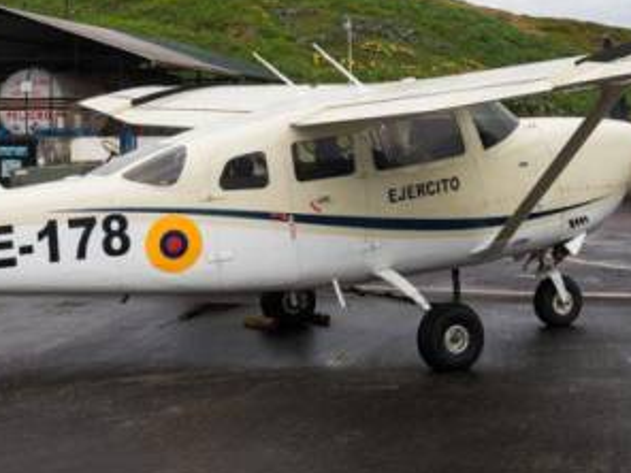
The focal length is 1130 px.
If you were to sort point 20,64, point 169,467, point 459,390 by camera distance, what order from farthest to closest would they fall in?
point 20,64, point 459,390, point 169,467

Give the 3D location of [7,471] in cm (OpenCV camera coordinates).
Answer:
(-188, 143, 695)

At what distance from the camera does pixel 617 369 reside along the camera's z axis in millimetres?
9315

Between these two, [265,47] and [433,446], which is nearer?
[433,446]

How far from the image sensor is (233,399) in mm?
8639

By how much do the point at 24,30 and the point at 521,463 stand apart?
29.0 meters

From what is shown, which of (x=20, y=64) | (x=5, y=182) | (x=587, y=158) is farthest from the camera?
(x=20, y=64)

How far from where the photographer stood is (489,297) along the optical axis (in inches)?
509

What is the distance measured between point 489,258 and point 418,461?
3450 mm

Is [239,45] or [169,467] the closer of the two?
[169,467]

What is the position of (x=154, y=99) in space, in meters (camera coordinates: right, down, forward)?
(-1.92, -1.64, 13.33)

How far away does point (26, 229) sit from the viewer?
8635 millimetres

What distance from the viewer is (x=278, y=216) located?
9309 mm

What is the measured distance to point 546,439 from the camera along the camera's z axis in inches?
292

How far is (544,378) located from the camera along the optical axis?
29.8ft

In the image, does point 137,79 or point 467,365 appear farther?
point 137,79

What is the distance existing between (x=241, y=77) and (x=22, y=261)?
3149 cm

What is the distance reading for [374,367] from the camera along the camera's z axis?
9.61 metres

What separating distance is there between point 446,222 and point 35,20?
2405cm

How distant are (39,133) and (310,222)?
2712 cm

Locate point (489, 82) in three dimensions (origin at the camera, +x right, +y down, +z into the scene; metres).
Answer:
(1.40, -1.25, 9.12)

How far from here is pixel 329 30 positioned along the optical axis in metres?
75.5

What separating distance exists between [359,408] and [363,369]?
1234mm
